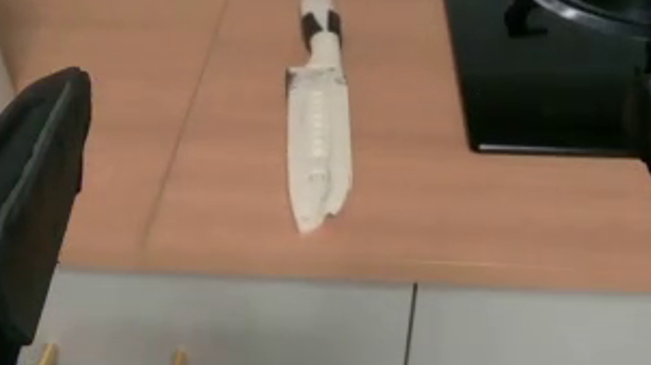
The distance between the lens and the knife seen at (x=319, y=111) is 48 cm.
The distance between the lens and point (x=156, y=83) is 52 cm.
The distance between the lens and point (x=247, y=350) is 53 cm.
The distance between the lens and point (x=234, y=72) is 53 cm.
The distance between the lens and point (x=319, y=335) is 51 cm.
